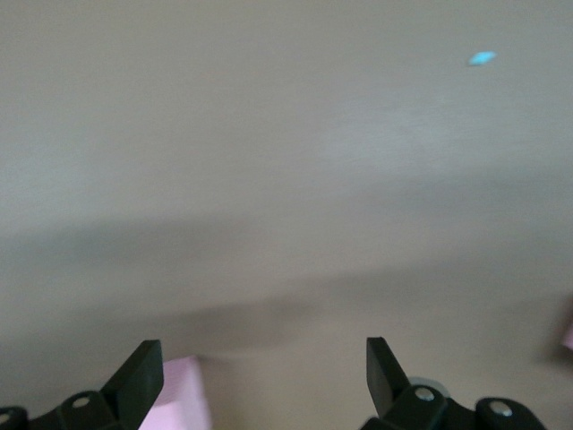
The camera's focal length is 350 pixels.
hand lateral shift for the tiny blue crumb at 484,57 (inches)	right 6.4
fingertip distance (the pink block at 180,408) (inches)	3.7
wrist frame vert delta from the gripper axis to the tiny blue crumb at 484,57 (inches)	up 6.7
the tiny blue crumb at 484,57 depth estimate (inches)	10.5
